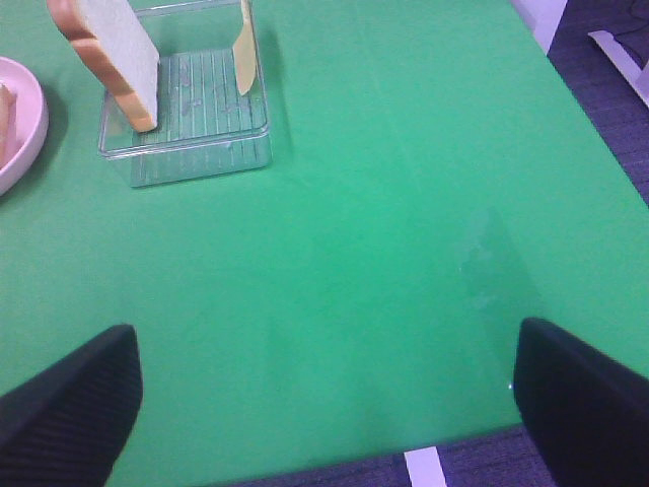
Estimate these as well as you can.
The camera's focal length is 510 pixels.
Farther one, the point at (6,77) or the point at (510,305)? The point at (6,77).
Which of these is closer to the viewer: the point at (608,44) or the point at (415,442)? The point at (415,442).
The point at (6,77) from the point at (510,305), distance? 48.7 cm.
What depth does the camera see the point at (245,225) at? 39.8 cm.
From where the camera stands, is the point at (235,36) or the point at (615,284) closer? The point at (615,284).
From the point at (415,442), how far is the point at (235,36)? 41.9 cm.
